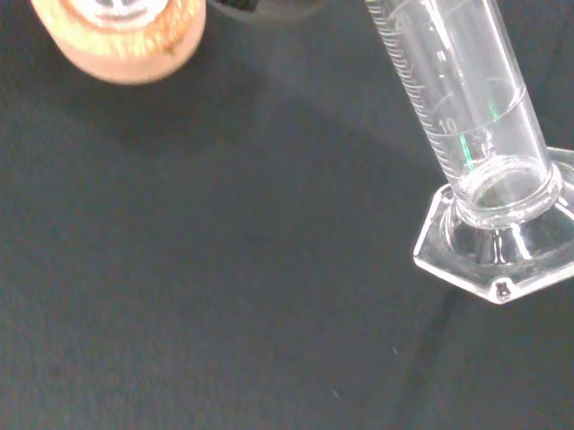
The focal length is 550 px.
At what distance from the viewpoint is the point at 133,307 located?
263 mm

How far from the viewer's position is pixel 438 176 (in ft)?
0.968

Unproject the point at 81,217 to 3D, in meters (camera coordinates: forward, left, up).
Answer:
(0.264, 0.100, -0.001)

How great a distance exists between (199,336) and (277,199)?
78 mm

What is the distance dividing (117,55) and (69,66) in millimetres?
39

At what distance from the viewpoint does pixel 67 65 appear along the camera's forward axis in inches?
10.68

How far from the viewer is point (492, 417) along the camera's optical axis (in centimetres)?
28.2

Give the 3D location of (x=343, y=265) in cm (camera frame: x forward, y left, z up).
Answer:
(28.1, -2.8, -2.6)

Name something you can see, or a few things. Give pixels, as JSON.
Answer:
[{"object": "cork ring", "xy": [134, 45]}, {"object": "cylinder", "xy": [463, 99]}]

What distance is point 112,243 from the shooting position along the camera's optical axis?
0.265m

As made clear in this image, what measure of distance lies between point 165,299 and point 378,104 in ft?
0.492

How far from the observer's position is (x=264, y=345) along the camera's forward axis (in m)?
0.270

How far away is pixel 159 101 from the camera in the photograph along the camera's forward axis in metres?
0.276

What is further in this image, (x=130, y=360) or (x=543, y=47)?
(x=543, y=47)

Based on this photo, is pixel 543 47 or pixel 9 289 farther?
pixel 543 47

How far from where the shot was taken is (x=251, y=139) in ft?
0.924

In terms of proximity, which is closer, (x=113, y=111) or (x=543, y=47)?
(x=113, y=111)
